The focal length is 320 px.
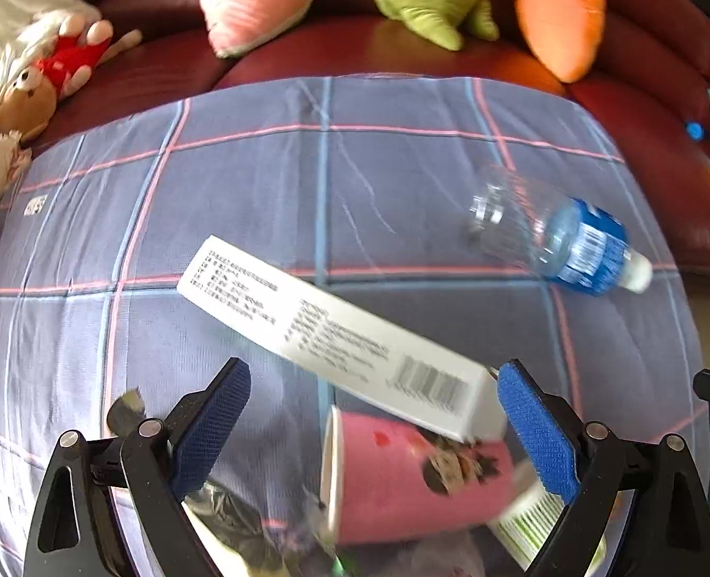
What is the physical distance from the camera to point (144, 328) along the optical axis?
0.199 meters

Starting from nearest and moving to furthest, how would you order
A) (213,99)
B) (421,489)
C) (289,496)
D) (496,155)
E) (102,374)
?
(421,489), (289,496), (102,374), (496,155), (213,99)

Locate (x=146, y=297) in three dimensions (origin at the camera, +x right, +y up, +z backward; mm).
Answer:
(-158, -8, -208)

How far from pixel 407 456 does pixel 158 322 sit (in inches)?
7.38

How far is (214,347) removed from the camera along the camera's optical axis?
0.197 m

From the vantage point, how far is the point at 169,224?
9.20 inches

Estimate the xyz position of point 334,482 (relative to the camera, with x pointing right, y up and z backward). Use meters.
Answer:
(-0.008, -0.072, -0.105)

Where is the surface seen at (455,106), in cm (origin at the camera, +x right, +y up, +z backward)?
(10.5, 19.2, -29.2)

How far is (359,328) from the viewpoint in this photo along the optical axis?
128 millimetres

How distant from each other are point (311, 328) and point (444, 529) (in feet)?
0.363

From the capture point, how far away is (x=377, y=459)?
112 millimetres

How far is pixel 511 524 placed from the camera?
0.385ft

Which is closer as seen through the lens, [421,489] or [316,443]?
[421,489]

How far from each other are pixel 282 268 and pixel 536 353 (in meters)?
0.186

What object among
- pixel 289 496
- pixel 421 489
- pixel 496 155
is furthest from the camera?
pixel 496 155

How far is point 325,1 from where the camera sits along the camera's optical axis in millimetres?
487

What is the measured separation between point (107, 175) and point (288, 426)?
0.319 metres

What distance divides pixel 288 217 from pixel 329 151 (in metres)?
0.075

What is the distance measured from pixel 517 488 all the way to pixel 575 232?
0.152 meters

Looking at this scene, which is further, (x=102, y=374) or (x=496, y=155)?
(x=496, y=155)

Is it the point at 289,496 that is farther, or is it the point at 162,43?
the point at 162,43

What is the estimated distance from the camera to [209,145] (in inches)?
10.56

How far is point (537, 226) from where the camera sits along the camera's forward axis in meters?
0.182
